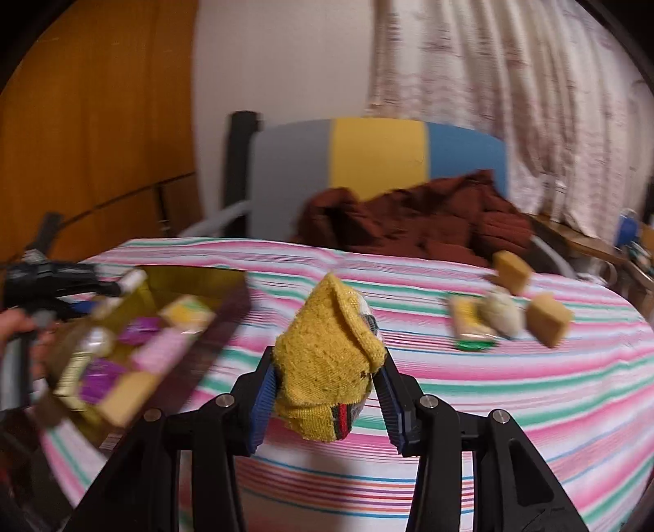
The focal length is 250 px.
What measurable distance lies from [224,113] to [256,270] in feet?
4.053

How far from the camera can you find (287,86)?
3.163 feet

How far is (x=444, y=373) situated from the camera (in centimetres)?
22.8

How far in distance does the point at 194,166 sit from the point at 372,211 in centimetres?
112.2

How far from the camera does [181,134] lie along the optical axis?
3.468 feet

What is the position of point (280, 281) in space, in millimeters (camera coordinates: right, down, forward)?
(-69, -8, 391)

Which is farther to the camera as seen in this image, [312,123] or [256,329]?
[312,123]

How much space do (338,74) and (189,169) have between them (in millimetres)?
977

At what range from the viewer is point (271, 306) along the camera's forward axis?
328 millimetres

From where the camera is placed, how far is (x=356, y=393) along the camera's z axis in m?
0.095

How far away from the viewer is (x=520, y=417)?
0.537 feet

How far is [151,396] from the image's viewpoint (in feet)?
0.490

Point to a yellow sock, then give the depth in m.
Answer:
[327, 360], 0.089 m

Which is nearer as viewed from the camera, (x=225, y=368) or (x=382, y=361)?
(x=382, y=361)

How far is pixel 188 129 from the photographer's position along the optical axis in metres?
1.092

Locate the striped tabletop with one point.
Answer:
[511, 389]

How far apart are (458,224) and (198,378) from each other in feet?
2.864

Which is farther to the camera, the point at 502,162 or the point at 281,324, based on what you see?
the point at 502,162

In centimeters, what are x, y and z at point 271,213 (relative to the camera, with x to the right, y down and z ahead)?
(-23.0, -31.4, 103.0)
